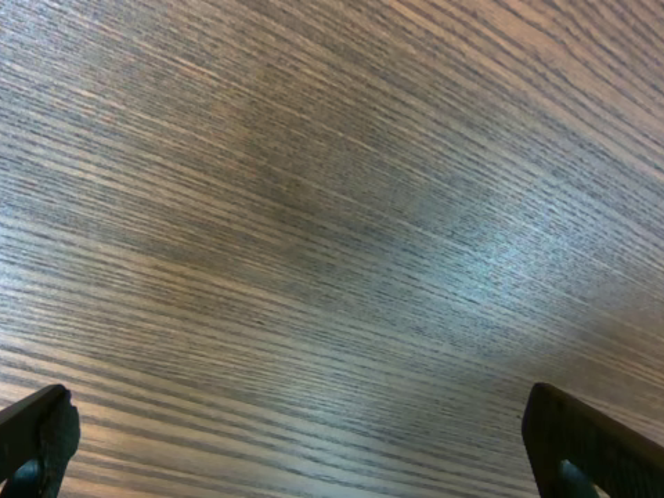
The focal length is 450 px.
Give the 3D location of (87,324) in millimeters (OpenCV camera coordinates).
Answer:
(-68, 21, 119)

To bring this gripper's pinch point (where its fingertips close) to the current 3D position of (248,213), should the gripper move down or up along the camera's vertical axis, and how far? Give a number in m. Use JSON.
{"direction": "up", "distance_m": 0.043}

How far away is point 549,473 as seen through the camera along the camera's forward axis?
0.089m

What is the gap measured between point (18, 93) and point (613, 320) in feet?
0.662

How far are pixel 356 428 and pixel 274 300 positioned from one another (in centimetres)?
6.1

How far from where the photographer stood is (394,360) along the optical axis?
0.153 meters

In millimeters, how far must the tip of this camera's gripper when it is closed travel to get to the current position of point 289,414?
60

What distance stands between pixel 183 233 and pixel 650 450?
0.105 m

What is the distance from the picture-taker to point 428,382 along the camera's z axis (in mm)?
161

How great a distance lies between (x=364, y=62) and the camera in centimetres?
11.4

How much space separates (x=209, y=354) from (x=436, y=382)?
0.081 meters

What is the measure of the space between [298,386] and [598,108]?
125 millimetres

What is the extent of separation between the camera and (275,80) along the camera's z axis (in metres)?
0.110

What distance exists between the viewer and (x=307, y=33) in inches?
4.25

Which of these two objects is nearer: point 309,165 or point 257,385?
point 309,165

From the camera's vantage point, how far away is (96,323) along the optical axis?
12.0cm

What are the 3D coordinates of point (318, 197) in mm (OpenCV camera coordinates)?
(-4, -14, 124)

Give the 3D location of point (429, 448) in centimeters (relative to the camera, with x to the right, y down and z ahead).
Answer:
(3.7, 7.7, 17.4)

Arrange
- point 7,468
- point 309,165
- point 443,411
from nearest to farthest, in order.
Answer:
point 7,468
point 309,165
point 443,411

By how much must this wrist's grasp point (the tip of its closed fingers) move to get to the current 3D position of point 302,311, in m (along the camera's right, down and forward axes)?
(-0.002, -0.015, 0.042)

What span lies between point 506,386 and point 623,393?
0.192ft

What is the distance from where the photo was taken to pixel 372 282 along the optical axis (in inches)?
5.49

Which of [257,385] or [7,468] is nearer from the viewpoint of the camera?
[7,468]

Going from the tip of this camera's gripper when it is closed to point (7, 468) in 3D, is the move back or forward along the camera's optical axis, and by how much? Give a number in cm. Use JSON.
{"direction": "back", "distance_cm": 2.4}

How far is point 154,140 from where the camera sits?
0.351 ft

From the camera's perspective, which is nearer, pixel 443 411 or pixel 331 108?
pixel 331 108

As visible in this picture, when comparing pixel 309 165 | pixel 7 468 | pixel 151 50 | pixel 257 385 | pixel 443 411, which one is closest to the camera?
pixel 7 468
